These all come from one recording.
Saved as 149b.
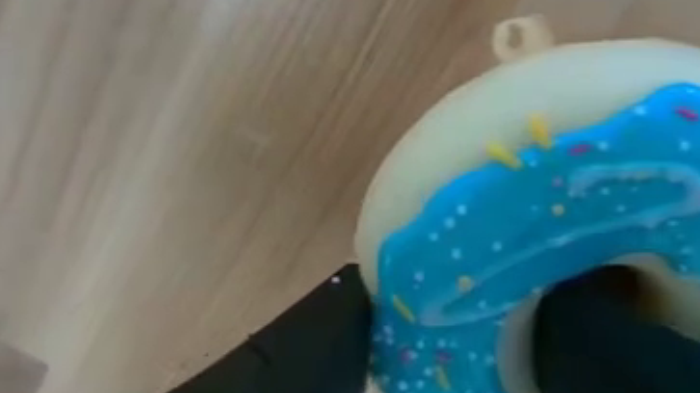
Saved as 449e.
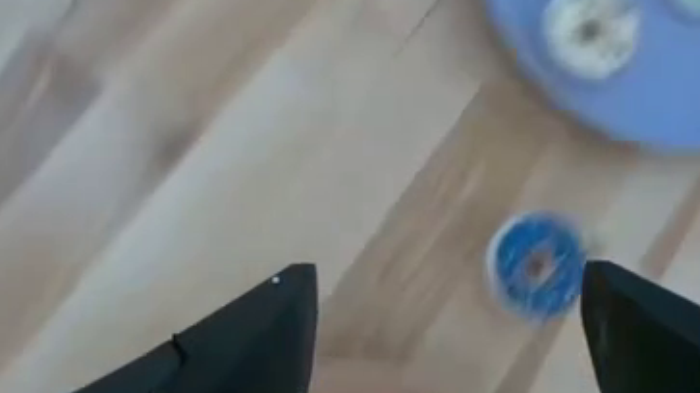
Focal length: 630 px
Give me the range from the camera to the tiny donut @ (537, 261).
11.0 inches

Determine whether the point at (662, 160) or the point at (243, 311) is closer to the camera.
The point at (243, 311)

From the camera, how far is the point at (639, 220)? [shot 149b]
3.1 inches

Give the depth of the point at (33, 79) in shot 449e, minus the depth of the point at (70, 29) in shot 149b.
6.3 inches

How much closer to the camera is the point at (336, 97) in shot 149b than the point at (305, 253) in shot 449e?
6.8 inches

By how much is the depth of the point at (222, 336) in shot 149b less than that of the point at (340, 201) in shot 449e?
6.0 inches

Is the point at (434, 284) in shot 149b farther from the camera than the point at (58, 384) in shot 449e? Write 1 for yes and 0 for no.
0

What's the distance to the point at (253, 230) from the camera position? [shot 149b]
4.7 inches

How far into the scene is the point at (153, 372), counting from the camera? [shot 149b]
5.4 inches

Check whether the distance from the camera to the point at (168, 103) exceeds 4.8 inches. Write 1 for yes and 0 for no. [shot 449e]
1

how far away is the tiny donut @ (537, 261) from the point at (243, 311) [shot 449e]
8.6 inches

